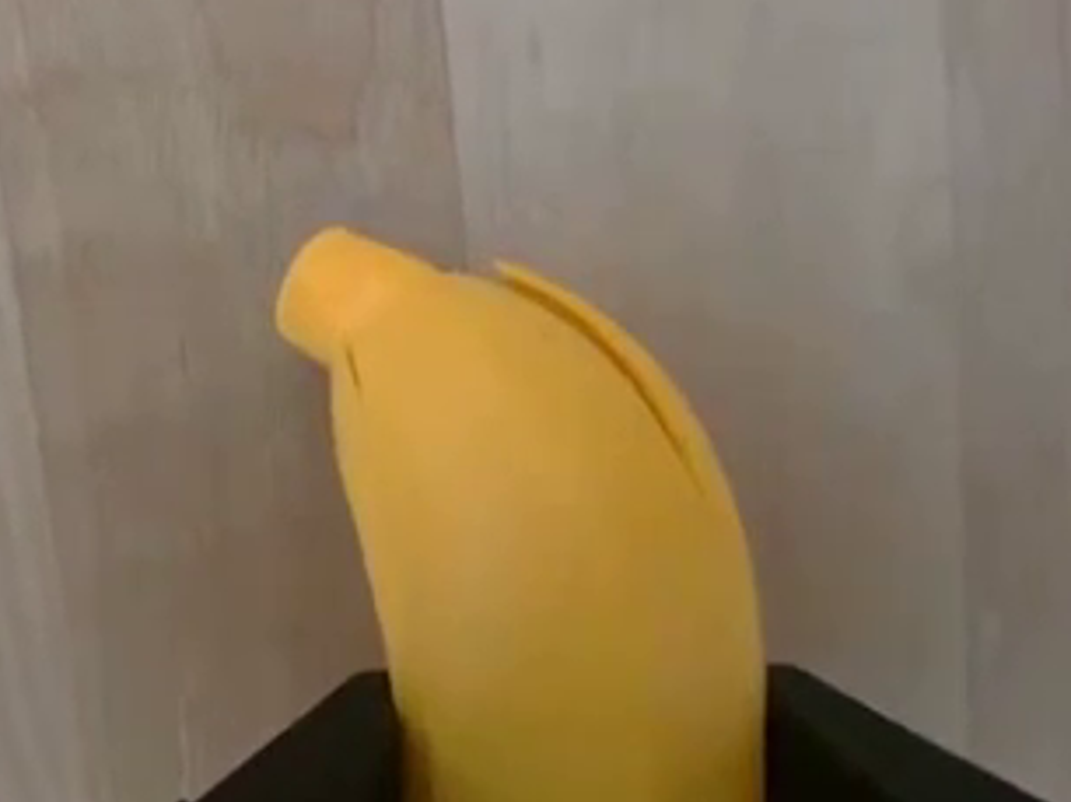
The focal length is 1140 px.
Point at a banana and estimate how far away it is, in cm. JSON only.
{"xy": [533, 478], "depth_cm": 8.7}
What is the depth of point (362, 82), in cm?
11.2
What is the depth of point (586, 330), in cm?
9.8
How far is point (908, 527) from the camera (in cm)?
11.4
